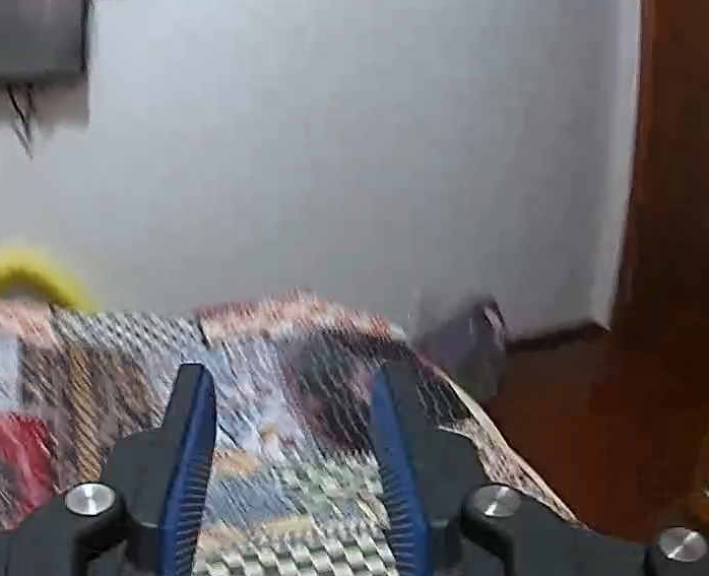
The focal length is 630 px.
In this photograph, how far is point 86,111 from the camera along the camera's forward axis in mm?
1379

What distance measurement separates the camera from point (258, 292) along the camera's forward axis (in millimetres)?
1755

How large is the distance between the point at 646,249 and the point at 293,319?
164.6 centimetres

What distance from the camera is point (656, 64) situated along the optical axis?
1.98 m

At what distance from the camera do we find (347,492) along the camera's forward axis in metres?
0.62

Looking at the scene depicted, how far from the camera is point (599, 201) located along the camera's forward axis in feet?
7.49

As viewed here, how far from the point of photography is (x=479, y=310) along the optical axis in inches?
74.62

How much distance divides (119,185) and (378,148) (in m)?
0.74

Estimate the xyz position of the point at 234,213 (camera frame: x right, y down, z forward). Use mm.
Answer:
(-322, -198, 1645)

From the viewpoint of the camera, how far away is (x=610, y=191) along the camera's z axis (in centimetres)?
226.1

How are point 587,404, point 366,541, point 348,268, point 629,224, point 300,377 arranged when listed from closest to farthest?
point 366,541 < point 300,377 < point 348,268 < point 587,404 < point 629,224

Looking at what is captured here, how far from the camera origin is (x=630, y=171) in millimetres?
2178

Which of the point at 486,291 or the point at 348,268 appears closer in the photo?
the point at 348,268

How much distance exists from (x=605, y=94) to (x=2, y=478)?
2237 millimetres

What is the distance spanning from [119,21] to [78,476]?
1126 millimetres

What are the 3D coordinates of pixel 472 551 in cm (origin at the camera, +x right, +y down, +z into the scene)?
(1.7, 3.7, 8.2)

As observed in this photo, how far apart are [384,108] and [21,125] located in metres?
1.00

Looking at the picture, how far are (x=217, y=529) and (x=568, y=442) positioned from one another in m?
1.52

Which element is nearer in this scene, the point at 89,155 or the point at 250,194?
the point at 89,155

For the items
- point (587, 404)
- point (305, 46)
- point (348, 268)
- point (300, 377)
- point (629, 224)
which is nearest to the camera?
point (300, 377)

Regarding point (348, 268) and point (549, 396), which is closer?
point (348, 268)

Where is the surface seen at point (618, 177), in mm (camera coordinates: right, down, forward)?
(1019, -402, 2222)

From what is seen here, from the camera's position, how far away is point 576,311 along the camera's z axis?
2412 mm
